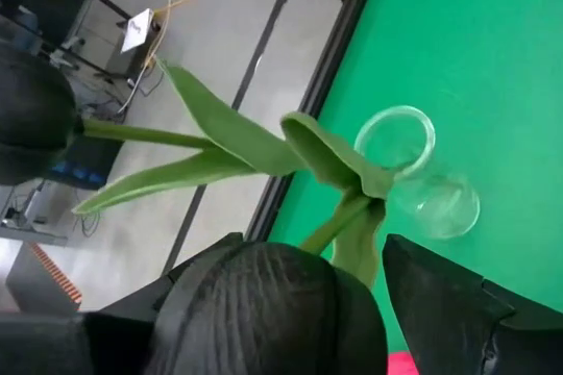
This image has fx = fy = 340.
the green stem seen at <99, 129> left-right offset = 66 mm left
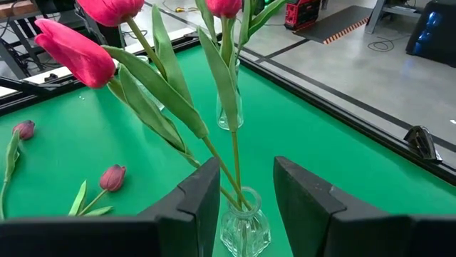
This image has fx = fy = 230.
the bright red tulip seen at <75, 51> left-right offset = 98 mm left
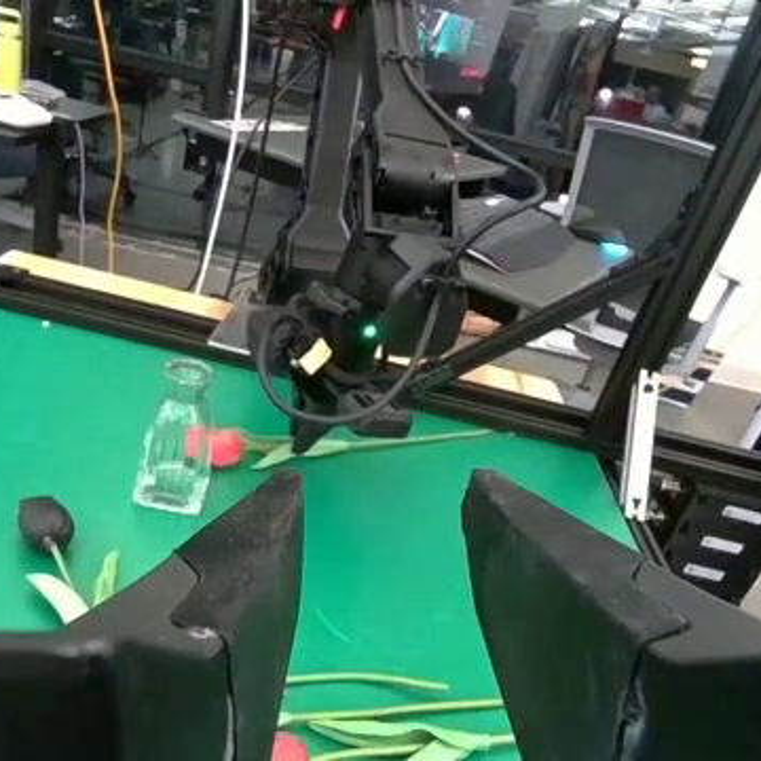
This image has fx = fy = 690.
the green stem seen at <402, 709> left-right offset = 42 mm right
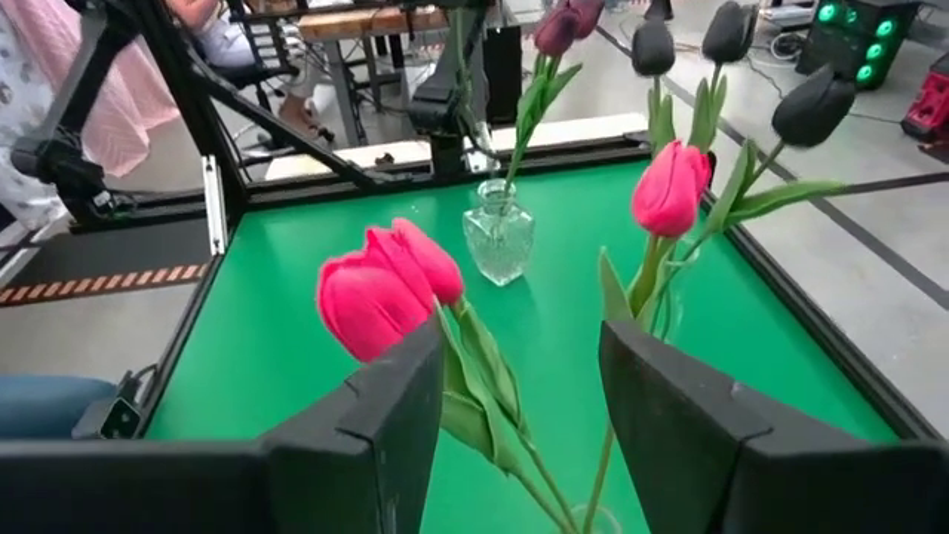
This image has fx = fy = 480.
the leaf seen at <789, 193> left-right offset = 205 mm right
